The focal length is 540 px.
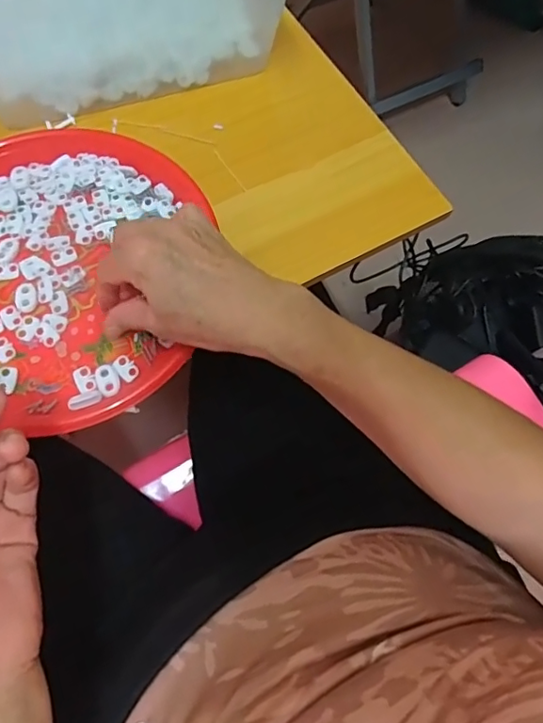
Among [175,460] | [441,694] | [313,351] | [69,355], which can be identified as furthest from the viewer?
[175,460]

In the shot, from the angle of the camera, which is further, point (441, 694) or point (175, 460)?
point (175, 460)

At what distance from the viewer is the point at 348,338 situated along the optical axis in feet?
1.03

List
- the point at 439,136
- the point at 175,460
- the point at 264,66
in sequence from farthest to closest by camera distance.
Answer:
the point at 439,136 → the point at 175,460 → the point at 264,66

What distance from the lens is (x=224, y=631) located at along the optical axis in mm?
322

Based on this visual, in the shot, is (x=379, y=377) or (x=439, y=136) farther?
(x=439, y=136)

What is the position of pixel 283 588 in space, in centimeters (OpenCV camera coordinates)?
(0.6, 12.7, 33.2)

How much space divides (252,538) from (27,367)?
247mm

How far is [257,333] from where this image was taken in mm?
304

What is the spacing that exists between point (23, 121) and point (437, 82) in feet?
2.91

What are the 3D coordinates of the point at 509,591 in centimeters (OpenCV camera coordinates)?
(14.7, 14.0, 37.2)

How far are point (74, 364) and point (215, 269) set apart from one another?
134 mm

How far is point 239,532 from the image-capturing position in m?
0.50

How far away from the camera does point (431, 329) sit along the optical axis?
0.59 m

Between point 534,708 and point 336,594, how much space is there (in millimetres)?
112

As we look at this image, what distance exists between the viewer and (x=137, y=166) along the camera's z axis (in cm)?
41.3

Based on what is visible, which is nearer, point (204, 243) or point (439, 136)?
point (204, 243)

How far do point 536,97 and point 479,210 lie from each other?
239 mm

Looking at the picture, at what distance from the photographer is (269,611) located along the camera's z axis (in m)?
0.32

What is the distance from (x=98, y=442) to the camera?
0.80 m

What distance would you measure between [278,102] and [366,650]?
41.1 cm

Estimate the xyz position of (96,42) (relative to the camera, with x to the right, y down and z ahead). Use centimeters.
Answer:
(-15.6, -28.4, 43.1)

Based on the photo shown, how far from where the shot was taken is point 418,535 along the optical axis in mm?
373
